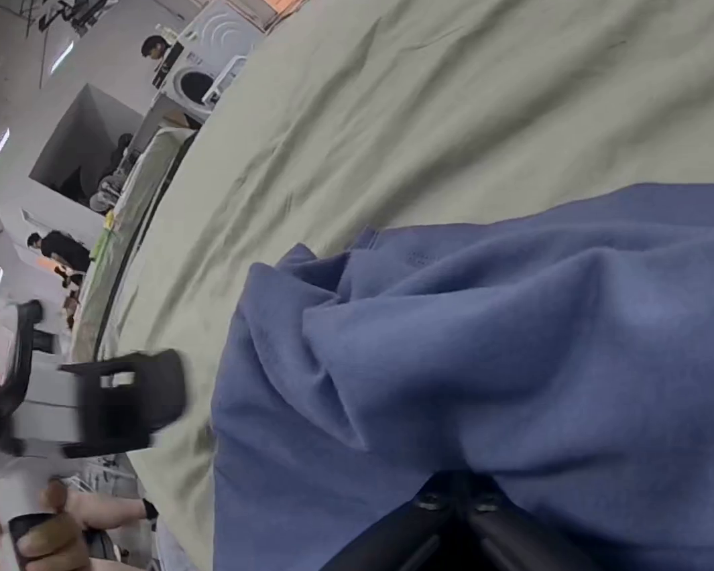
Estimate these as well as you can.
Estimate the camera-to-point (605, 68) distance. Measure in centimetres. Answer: ~12 cm
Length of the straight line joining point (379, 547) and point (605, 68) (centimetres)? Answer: ~18 cm
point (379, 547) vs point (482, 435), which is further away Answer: Point (482, 435)
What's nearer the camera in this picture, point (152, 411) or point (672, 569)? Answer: Point (672, 569)
